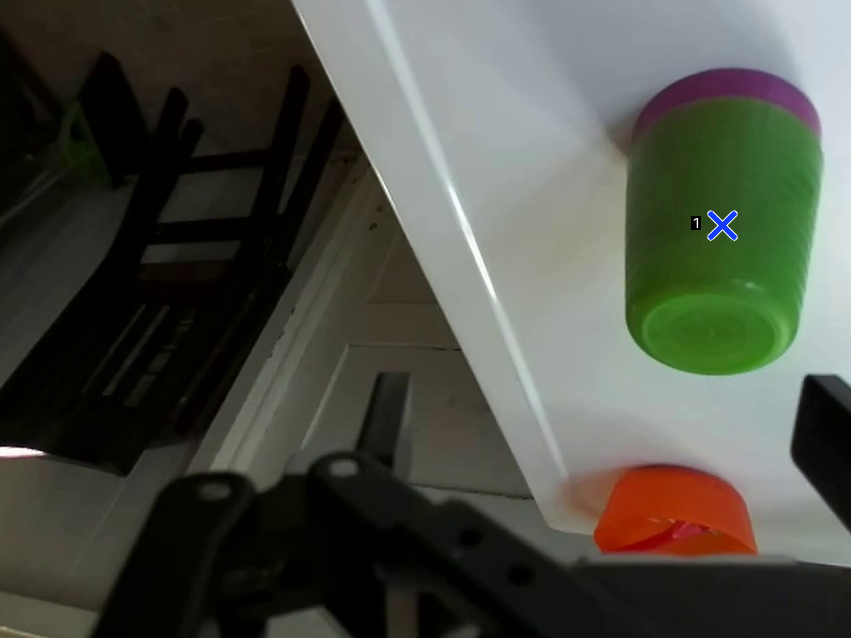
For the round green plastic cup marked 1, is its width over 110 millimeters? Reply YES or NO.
NO
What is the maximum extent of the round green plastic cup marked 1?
Best guess, 116 millimeters.
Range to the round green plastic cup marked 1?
234 millimeters.
